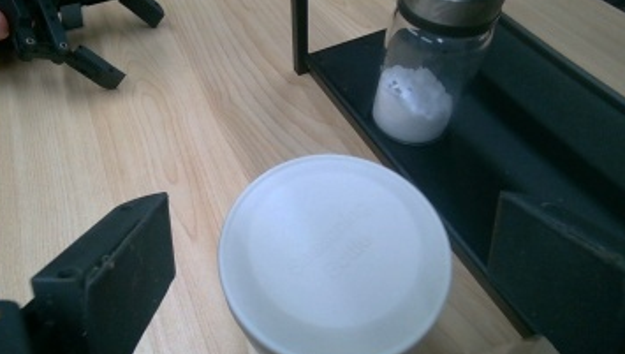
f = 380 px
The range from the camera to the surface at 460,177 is 26 centimetres.
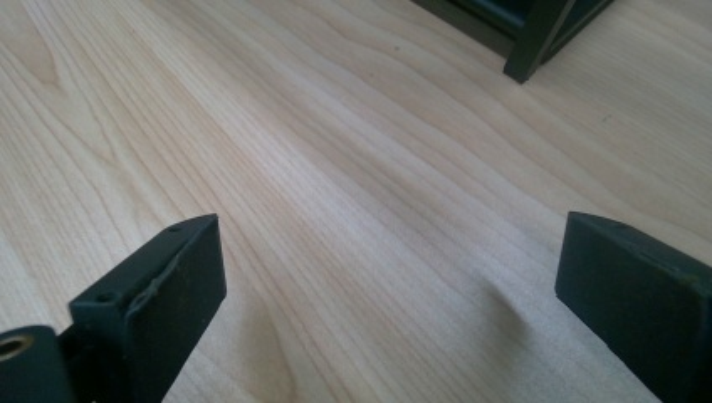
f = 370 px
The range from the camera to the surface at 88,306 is 5 centimetres.
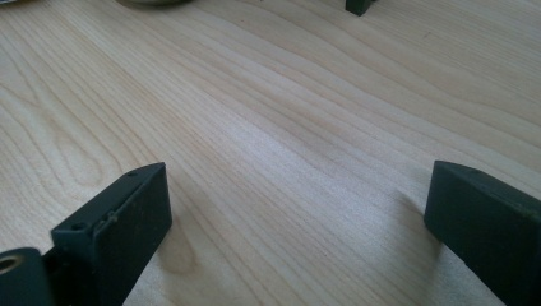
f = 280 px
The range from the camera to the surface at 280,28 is 16 centimetres.
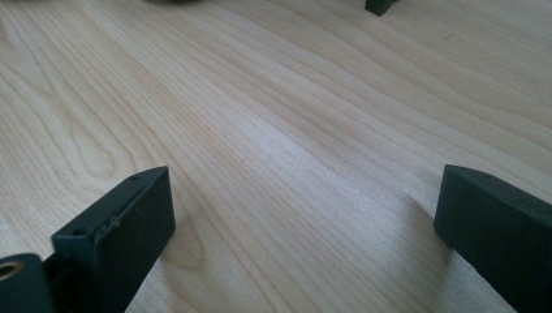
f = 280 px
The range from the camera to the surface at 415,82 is 14 centimetres.
